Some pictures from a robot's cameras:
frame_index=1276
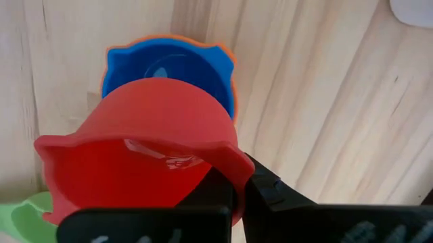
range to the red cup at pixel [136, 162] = 4.9 inches
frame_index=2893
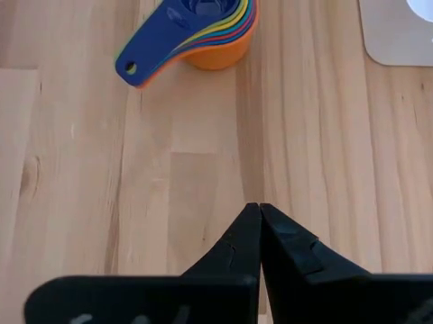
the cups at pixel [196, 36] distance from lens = 9.8 inches
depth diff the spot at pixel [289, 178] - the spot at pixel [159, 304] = 10.0 inches
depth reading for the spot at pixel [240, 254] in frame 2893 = 2.6 inches
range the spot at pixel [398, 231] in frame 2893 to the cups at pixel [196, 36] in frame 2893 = 10.6 inches
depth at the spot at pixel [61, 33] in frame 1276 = 6.7 inches
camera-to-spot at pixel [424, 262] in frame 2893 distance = 10.9 inches
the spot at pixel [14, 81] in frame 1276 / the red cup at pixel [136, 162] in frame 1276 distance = 6.0 inches
